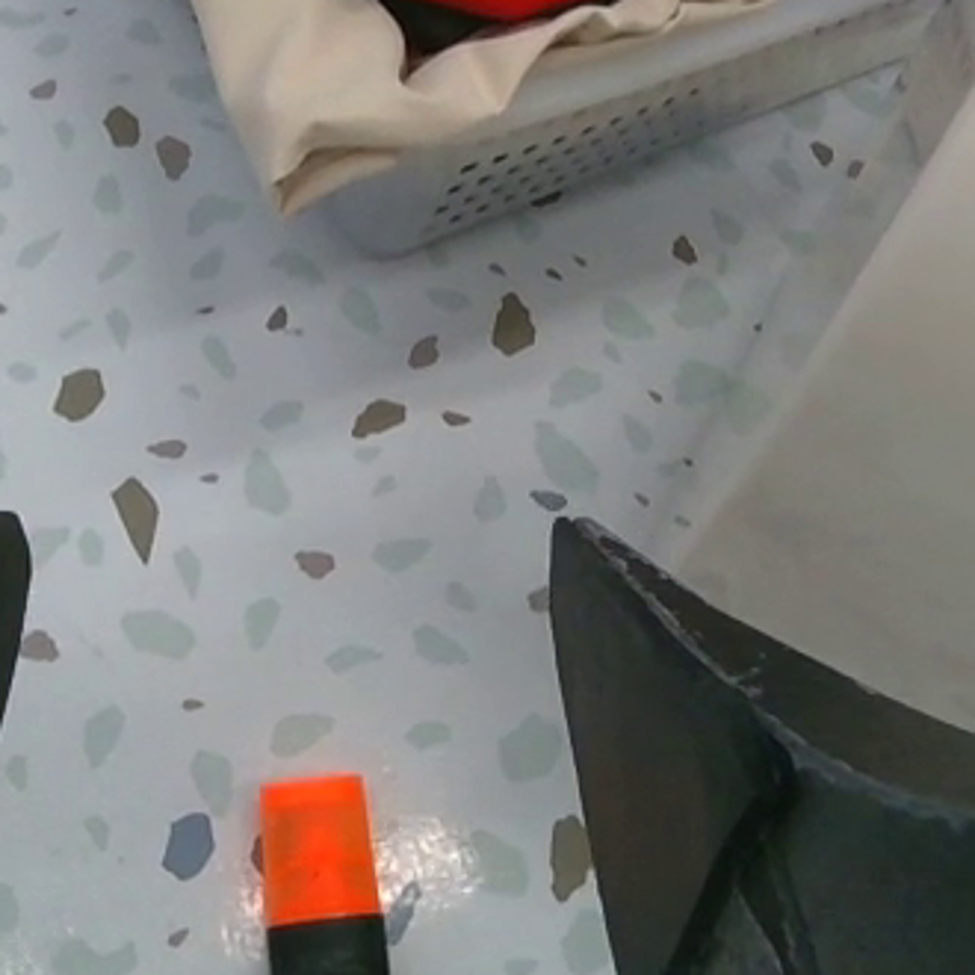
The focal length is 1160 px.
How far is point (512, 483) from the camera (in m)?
0.348
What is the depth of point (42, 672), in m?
0.303
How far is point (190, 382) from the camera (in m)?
0.357
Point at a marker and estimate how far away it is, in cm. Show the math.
Pixel: (326, 949)
Edges: (267, 924), (379, 913)
Size in pixels = sqrt((379 - 267)^2 + (924 - 913)^2) = 113 px
True size ≈ 2.6 cm
Distance = focal length * true size / size in pixels = 1160 * 2.6 / 113 = 26.7 cm
